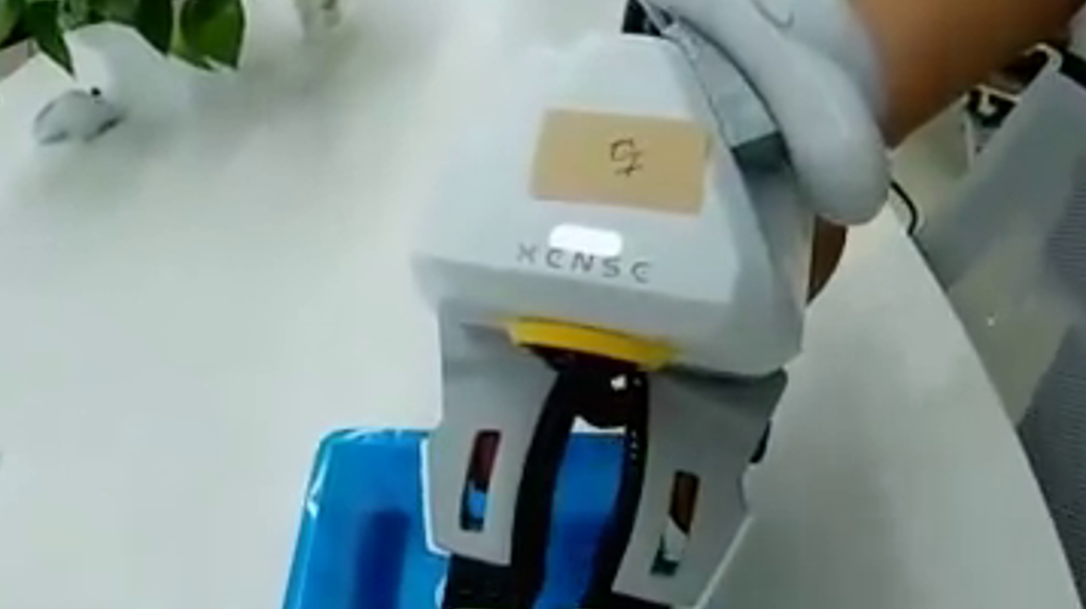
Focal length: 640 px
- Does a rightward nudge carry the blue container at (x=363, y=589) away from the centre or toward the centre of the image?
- Toward the centre
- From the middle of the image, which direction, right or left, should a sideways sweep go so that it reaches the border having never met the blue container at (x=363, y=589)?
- Right
